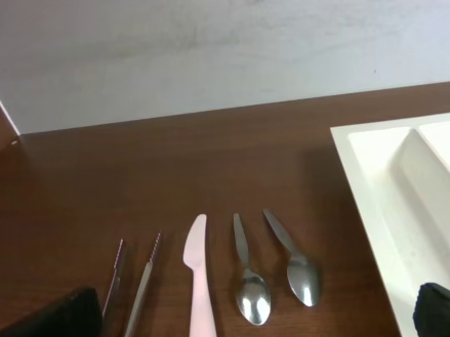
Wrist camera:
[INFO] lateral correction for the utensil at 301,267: right: 0.04 meters
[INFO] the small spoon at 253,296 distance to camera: 0.27 meters
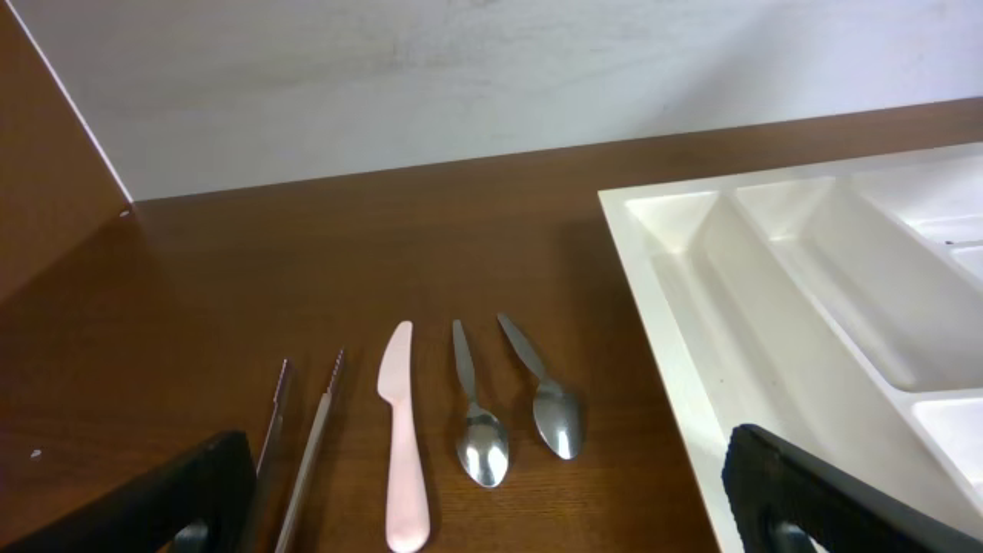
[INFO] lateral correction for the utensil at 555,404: right: 0.04 meters
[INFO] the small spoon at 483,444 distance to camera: 0.27 meters
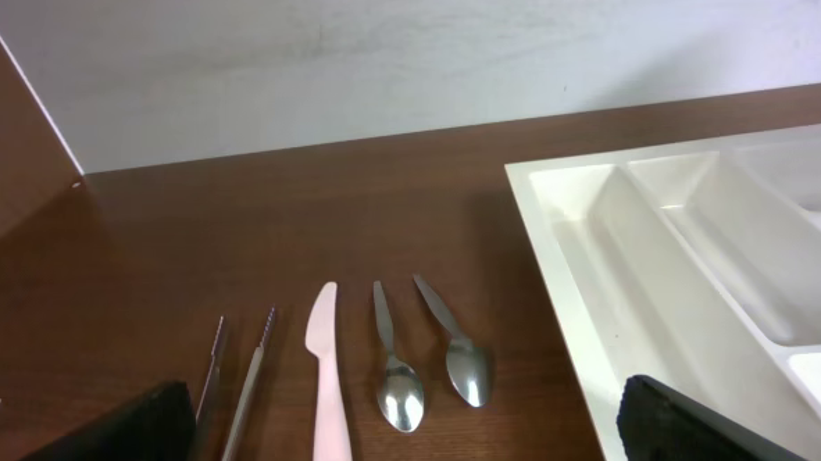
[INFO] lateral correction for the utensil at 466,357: right: 0.04 meters
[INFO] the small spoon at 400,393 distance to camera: 0.27 meters
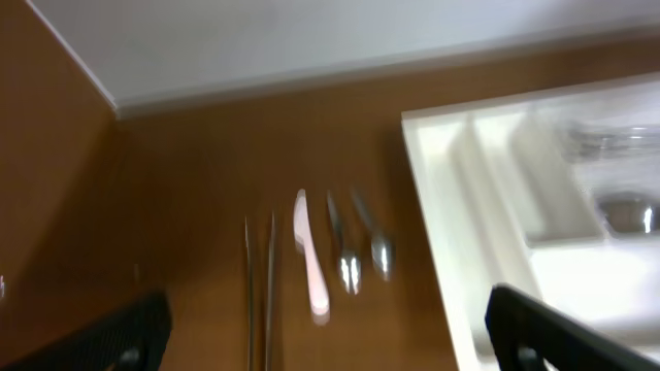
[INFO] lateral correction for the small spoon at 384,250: right: 0.07 meters
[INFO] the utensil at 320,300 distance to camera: 0.39 meters
